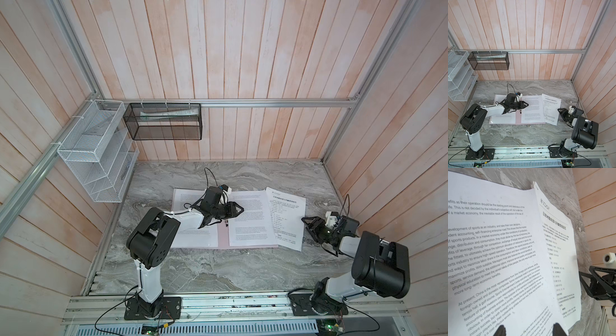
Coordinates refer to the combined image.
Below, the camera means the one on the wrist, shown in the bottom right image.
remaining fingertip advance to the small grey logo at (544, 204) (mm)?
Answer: 246 mm more.
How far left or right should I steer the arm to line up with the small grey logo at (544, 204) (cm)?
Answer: Close to 4.0 cm right.
